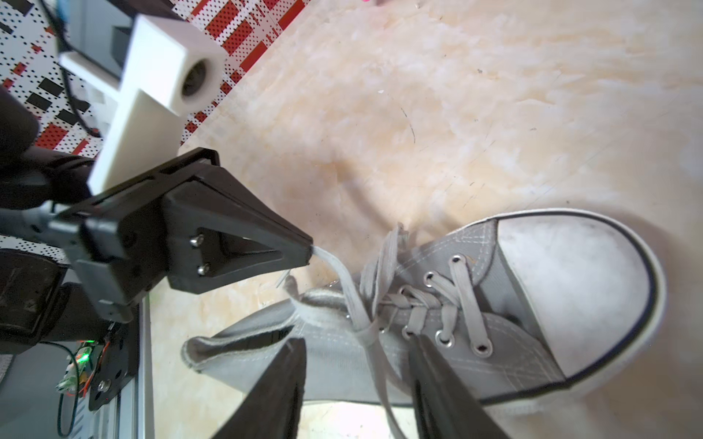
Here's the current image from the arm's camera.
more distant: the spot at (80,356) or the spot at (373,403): The spot at (80,356)
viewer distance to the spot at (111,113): 0.118 metres
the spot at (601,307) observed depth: 0.105 metres
